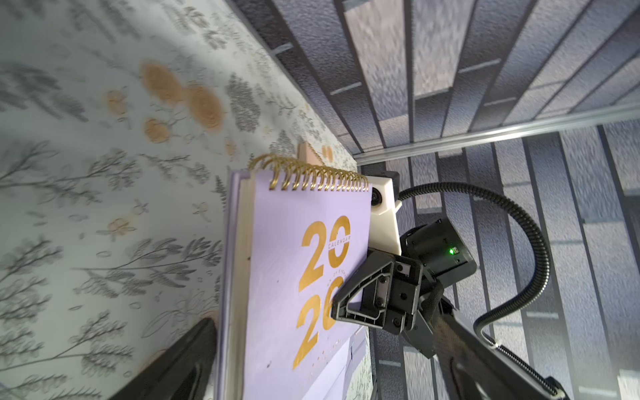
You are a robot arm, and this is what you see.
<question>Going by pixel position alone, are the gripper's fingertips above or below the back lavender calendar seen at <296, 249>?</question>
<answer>below</answer>
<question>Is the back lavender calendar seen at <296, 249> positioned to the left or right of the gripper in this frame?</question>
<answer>left</answer>
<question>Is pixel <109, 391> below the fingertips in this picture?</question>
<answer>yes</answer>
